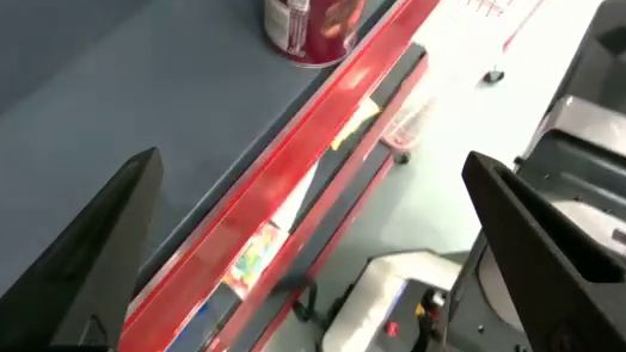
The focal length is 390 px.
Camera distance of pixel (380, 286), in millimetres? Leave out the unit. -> 973
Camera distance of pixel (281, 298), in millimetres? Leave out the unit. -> 1011
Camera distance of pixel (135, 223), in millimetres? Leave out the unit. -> 104
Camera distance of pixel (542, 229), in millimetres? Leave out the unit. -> 102
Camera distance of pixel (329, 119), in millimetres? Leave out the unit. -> 279
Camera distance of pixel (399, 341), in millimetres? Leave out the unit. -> 930
